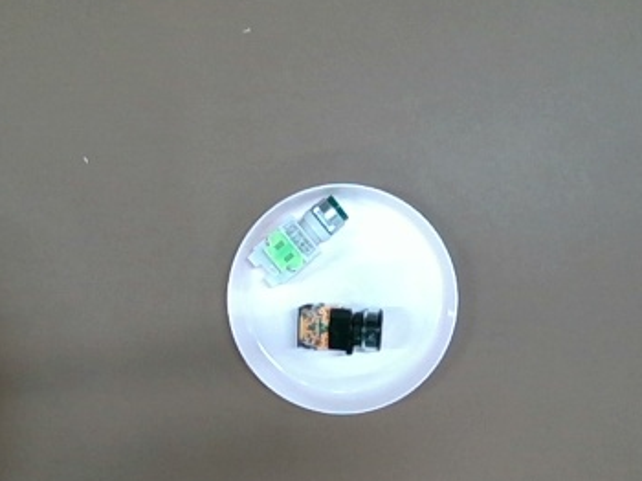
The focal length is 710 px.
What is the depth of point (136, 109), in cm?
57.3
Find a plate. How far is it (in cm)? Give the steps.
Pixel: (389, 263)
Opposite edges: (228, 299), (457, 299)
Span in the image = 457 - 228 = 229 px
Actual span ≈ 18.5 cm
Depth = focal length × actual span / span in the image = 710 × 18.5 / 229 = 57.4 cm
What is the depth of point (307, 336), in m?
0.56
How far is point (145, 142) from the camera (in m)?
0.57
